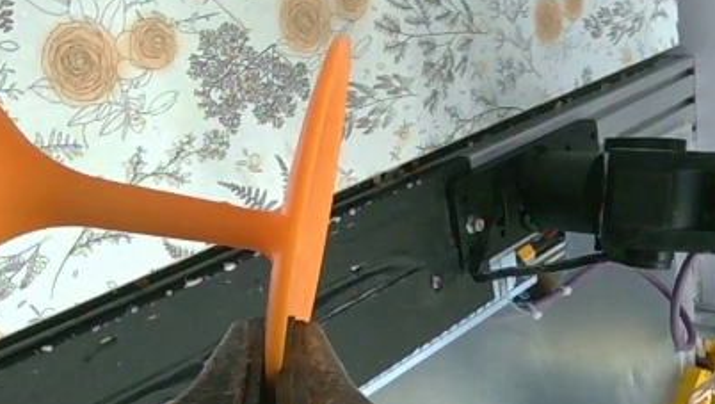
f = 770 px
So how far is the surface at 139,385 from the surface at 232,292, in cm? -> 7.5 cm.
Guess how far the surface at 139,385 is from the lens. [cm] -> 39.8 cm.
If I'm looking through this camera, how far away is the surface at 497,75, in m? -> 0.600 m.
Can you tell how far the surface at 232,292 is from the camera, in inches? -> 17.2 in.
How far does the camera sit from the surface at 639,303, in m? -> 0.791 m.
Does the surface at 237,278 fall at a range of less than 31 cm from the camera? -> Nope.
